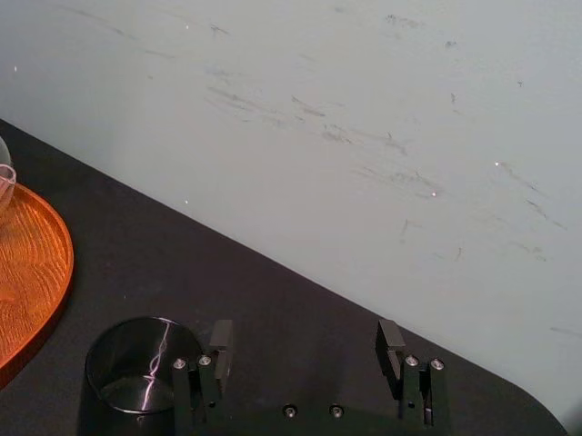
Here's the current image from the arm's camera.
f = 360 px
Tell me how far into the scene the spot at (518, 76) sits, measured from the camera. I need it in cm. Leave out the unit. 30.8
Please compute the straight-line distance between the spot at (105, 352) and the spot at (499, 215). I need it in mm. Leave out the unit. 357
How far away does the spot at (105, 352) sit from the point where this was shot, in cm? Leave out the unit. 21.2
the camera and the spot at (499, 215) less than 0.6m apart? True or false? True.
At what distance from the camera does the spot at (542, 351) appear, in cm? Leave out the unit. 38.8
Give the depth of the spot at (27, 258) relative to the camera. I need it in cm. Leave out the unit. 29.9
